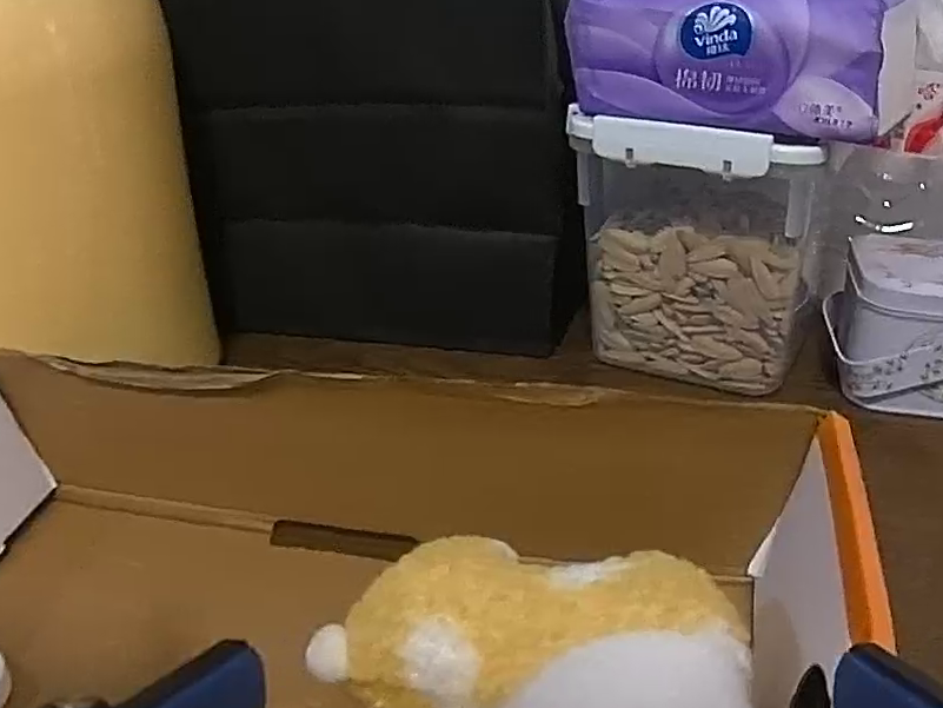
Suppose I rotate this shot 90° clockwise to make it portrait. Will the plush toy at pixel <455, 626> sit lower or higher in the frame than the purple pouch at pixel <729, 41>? higher
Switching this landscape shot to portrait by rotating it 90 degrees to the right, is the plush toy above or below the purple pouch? above
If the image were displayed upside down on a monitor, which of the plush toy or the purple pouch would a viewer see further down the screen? the purple pouch
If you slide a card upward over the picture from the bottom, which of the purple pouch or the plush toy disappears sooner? the plush toy
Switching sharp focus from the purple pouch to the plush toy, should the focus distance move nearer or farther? nearer
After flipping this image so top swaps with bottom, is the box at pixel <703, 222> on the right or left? right
